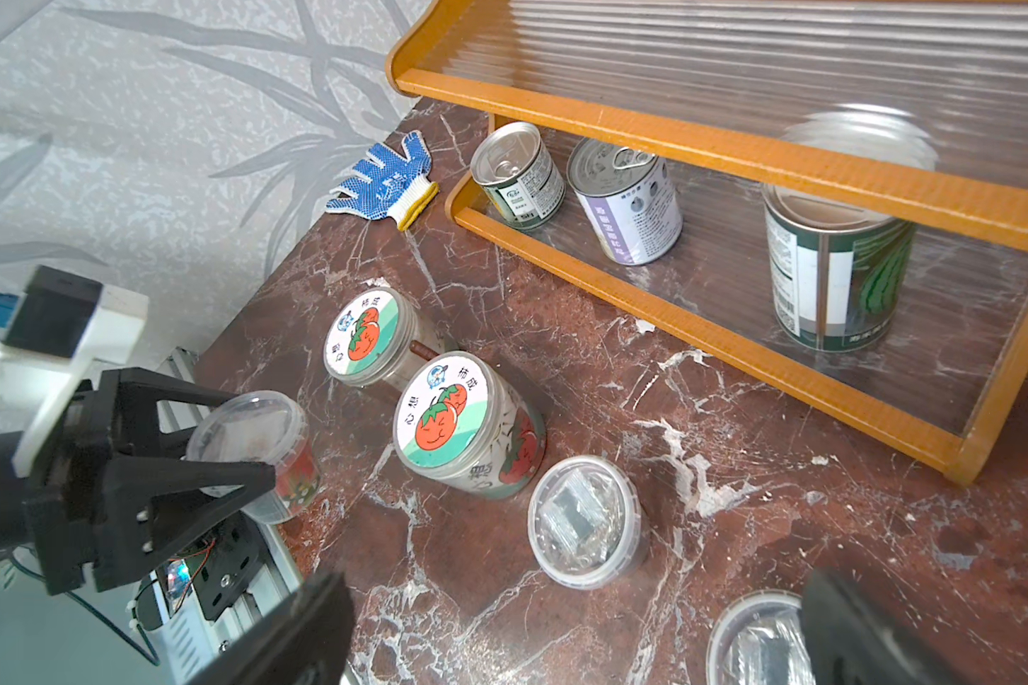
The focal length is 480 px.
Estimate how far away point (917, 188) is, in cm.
19.4
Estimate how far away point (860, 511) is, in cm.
28.3
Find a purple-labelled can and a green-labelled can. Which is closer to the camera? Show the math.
Purple-labelled can: at (620, 180), depth ≈ 35.2 cm
Green-labelled can: at (837, 248), depth ≈ 23.2 cm
Depths: 23.2 < 35.2
Answer: green-labelled can
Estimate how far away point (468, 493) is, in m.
0.39
